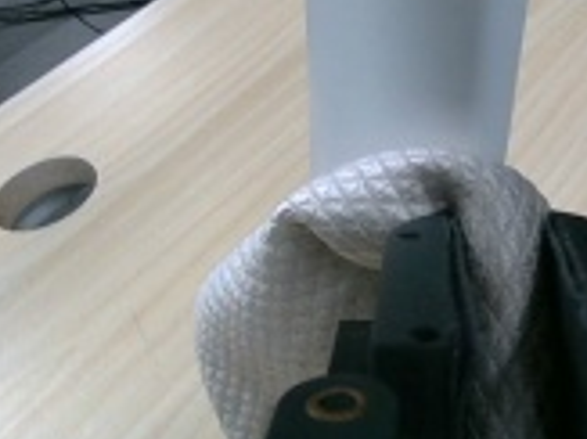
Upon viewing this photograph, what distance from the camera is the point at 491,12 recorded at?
0.113 meters

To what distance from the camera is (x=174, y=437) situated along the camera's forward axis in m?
0.276

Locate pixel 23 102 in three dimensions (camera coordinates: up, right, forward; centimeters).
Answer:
(6.3, -14.1, 45.1)

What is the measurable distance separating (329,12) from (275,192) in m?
0.234

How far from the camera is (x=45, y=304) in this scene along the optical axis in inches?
13.27

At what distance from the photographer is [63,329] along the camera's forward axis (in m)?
0.325

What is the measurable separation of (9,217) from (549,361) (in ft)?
1.126

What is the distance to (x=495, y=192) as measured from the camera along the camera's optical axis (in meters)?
0.103

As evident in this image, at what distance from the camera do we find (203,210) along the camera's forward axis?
1.161 feet

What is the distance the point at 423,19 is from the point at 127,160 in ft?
0.980

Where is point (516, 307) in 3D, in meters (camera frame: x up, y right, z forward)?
(-0.011, 0.027, 0.091)

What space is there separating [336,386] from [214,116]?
0.340 m

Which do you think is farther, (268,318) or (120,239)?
(120,239)

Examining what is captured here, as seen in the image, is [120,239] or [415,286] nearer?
[415,286]

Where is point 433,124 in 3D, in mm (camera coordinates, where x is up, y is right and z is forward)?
(15, 22, 122)

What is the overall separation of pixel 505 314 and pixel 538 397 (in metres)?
0.010

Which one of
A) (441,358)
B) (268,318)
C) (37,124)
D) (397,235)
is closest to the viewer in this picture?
(441,358)

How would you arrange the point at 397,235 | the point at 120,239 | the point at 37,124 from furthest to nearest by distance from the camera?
the point at 37,124, the point at 120,239, the point at 397,235

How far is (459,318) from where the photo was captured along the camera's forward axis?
0.080 m

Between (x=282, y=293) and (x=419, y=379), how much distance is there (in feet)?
0.147

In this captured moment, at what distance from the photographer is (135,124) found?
1.355ft

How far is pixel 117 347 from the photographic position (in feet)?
1.020

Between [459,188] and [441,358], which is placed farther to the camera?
[459,188]
